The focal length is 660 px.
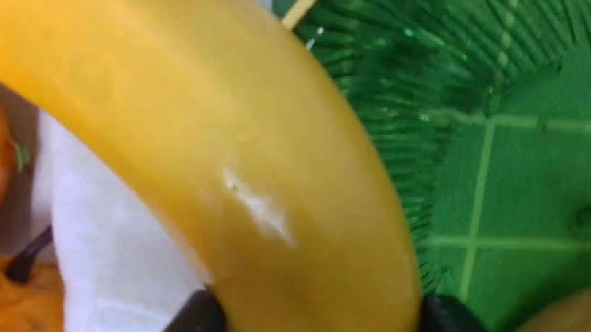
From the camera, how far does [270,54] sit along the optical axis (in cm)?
9.7

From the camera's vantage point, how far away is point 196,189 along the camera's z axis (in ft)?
0.313

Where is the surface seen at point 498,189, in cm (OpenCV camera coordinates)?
(6.2, 0.7, 19.9)

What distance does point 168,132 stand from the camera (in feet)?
0.308

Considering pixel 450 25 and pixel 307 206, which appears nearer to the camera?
pixel 307 206

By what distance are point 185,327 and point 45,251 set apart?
2.32 inches

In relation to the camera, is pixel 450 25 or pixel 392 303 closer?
pixel 392 303

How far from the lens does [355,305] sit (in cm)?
9.9

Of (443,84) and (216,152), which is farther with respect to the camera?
(443,84)

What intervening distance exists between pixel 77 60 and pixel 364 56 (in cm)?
9.8

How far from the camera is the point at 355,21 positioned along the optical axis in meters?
0.174

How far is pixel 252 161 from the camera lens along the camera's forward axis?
93 millimetres

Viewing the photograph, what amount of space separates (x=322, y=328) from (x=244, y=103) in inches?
1.42

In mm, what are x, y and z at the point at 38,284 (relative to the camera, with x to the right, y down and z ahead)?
(-52, 24, 136)

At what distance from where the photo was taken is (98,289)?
0.406ft

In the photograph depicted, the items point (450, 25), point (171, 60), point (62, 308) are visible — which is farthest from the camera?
point (450, 25)

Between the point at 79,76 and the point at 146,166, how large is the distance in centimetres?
1.6

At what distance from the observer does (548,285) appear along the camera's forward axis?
210mm

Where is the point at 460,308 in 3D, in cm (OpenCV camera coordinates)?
(2.7, 2.4, 10.8)

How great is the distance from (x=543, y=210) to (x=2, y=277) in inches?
6.03

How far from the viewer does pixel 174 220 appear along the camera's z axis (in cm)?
10.0

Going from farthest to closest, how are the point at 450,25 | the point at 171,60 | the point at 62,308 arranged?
the point at 450,25
the point at 62,308
the point at 171,60

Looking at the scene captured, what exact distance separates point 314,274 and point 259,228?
11 millimetres
